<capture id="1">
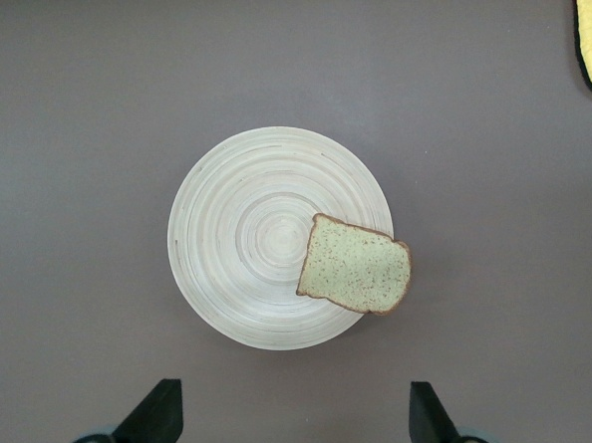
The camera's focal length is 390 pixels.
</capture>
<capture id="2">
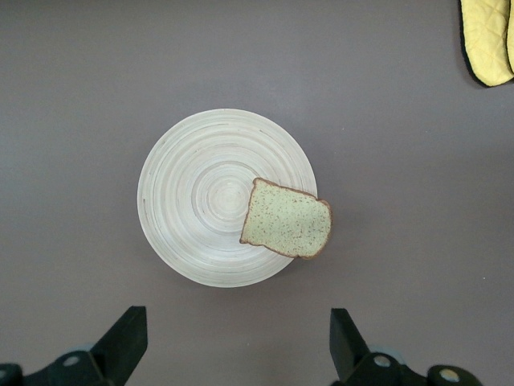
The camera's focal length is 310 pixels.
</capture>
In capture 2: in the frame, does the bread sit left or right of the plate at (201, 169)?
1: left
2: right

2

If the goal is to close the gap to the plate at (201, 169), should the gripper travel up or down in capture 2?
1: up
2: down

1

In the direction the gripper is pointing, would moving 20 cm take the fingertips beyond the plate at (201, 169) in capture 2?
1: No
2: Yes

1

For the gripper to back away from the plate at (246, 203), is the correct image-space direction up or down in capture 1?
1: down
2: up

1

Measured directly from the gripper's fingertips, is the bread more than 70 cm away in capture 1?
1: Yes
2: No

2

